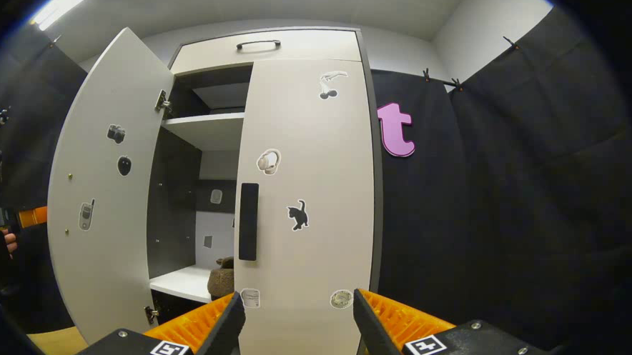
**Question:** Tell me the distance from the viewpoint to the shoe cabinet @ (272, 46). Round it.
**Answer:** Around 50 centimetres

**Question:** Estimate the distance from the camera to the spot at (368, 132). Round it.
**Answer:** Around 43 centimetres

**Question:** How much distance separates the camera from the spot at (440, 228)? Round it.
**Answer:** Around 85 centimetres

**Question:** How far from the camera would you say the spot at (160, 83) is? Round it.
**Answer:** Around 42 centimetres

